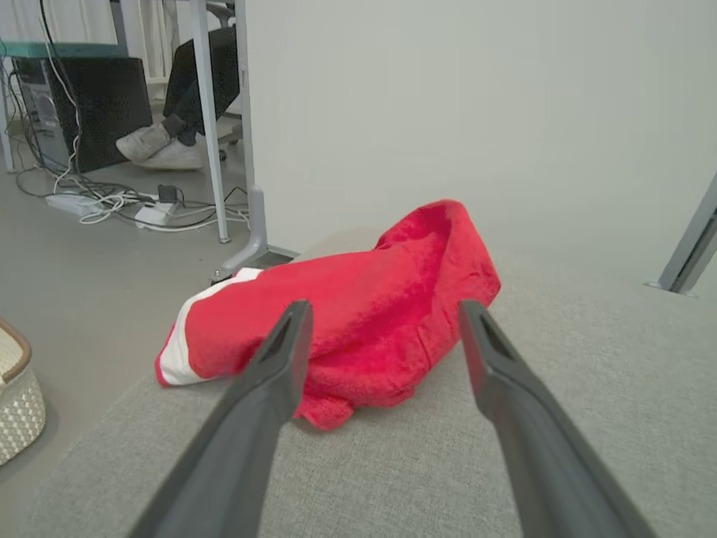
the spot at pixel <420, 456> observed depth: 0.22 meters
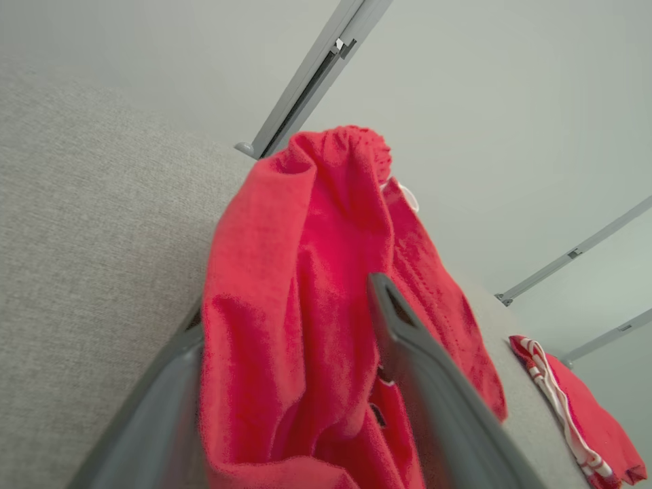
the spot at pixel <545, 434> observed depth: 0.35 meters
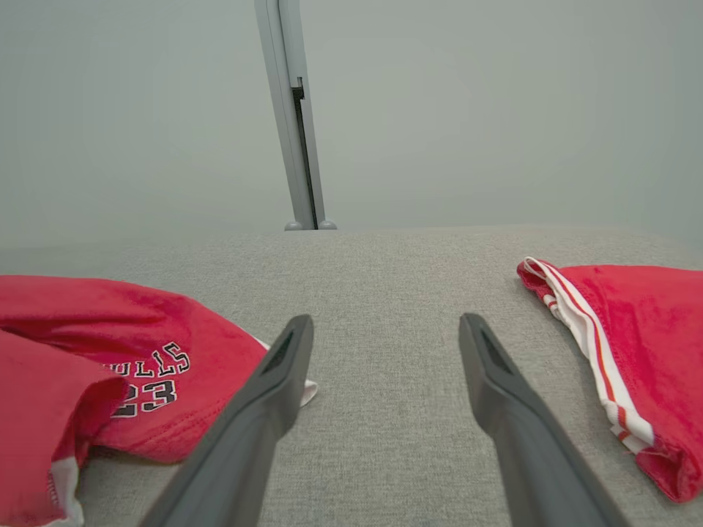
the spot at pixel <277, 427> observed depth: 0.08 meters
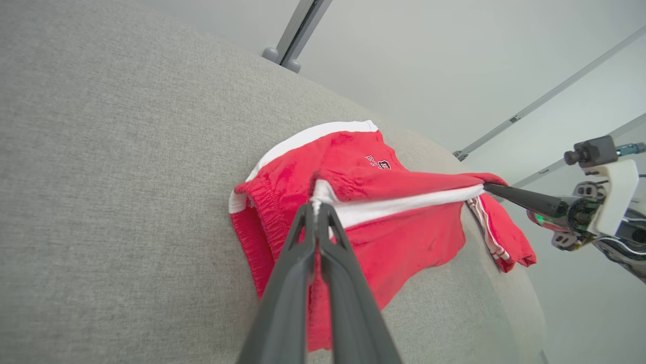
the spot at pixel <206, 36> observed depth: 0.31 meters
